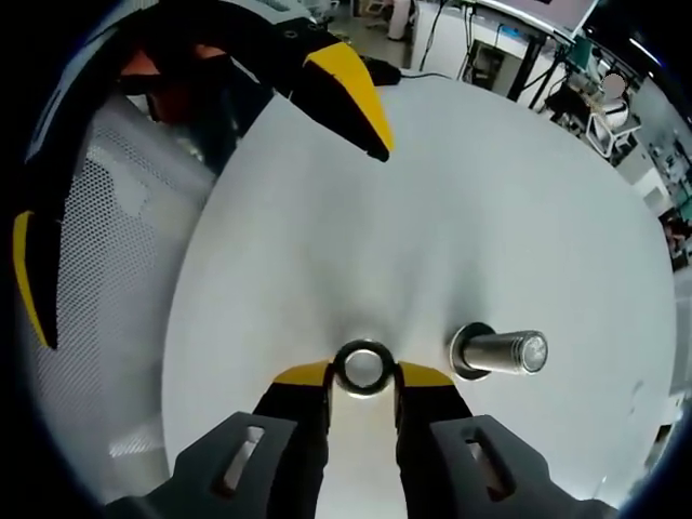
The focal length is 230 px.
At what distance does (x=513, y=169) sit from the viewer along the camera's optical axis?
18.1cm

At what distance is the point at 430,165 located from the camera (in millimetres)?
178

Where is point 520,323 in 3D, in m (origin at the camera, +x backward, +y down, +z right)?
(-0.133, 0.044, 0.122)

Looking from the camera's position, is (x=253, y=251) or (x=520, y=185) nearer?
(x=253, y=251)

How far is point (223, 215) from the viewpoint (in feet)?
0.543

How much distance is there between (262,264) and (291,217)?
0.040 meters

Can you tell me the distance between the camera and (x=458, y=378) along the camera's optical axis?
0.406 ft

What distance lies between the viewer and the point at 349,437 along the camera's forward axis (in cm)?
11.3

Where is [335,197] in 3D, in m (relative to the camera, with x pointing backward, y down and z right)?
(-0.167, -0.050, -0.015)

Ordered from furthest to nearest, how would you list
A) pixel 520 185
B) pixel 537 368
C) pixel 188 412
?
pixel 520 185, pixel 188 412, pixel 537 368

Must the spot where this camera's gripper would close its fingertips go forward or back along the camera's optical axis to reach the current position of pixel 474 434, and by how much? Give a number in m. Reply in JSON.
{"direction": "back", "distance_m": 0.078}

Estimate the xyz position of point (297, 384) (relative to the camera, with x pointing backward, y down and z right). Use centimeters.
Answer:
(-7.9, 4.7, -2.3)

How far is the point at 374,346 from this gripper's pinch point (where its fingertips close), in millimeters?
16

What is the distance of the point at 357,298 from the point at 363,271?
0.018 m

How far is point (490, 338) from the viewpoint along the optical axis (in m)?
0.096

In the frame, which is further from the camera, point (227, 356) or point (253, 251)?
point (253, 251)

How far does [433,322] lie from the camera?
0.136m

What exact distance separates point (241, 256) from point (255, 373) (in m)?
0.083

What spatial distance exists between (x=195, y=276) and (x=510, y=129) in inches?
14.92

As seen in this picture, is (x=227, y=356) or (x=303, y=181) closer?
(x=227, y=356)

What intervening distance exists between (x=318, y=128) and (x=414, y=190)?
0.117 m

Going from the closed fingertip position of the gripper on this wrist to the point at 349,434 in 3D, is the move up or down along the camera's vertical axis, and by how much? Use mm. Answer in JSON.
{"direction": "down", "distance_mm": 44}

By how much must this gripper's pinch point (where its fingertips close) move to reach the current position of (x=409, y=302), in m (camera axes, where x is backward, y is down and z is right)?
(-0.016, -0.038, 0.030)

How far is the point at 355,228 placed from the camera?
6.23 inches

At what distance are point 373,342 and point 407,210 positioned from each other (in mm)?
96

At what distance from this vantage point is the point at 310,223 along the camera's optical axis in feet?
0.525

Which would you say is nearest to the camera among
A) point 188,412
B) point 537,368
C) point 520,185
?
point 537,368
